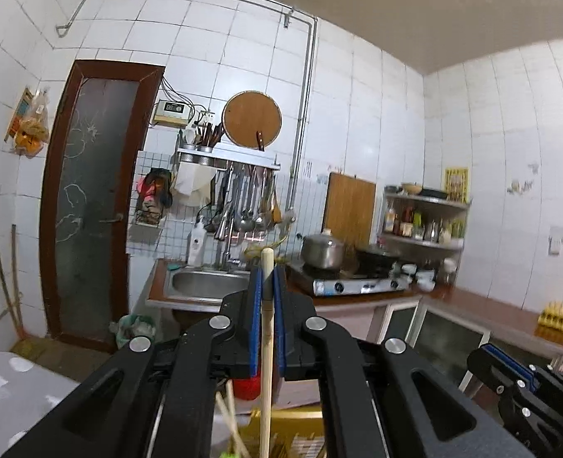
**Estimate depth: the point at column 461, row 353. Measure in metres. Tell me briefly.**
The depth is 1.07 m.

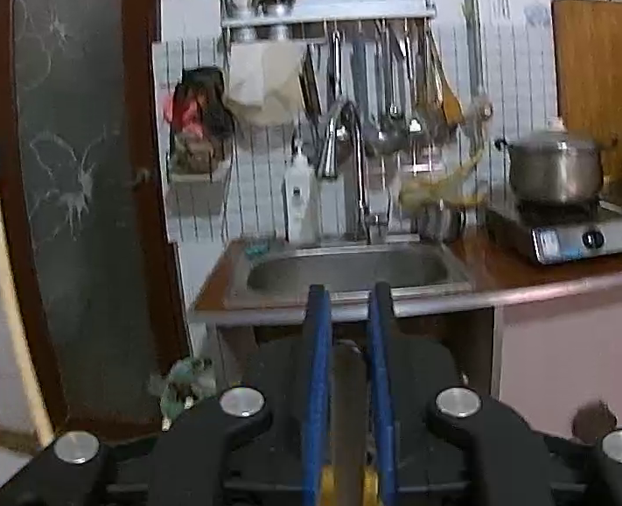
**Estimate depth: the point at column 342, row 23. Measure in metres. Tell me briefly.**
The depth is 1.37 m.

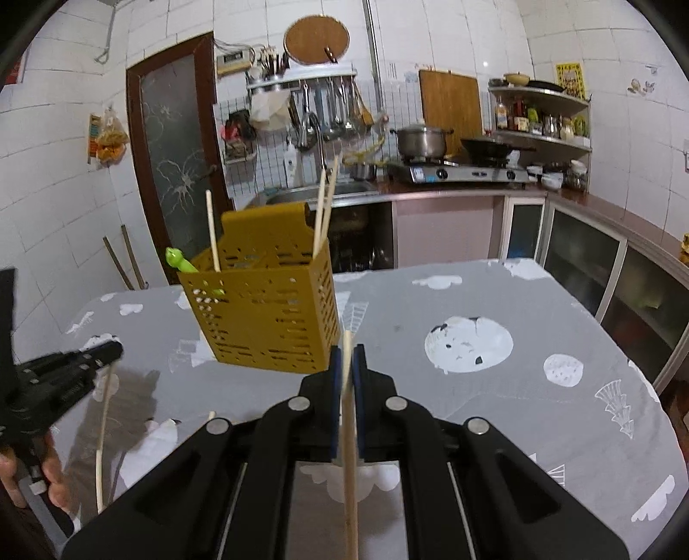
**Estimate depth: the point at column 496, row 119. Measure in metres. Tell me briefly.**
The depth is 1.32 m.

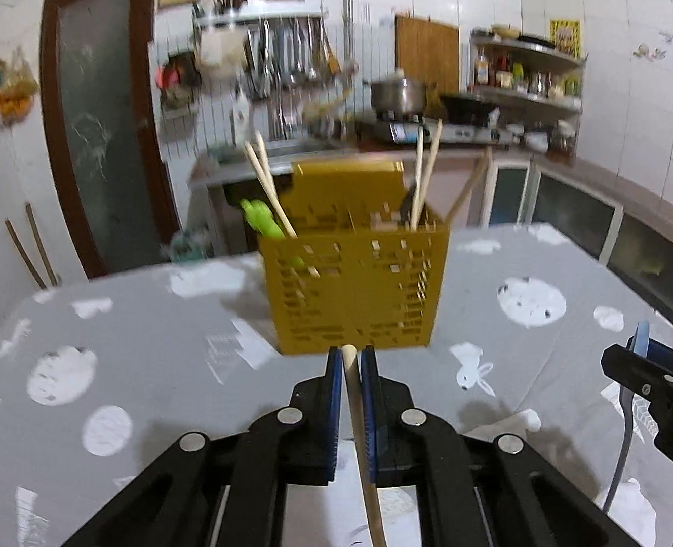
**Estimate depth: the point at column 316, row 62. Measure in metres. Tell me briefly.**
The depth is 1.20 m.

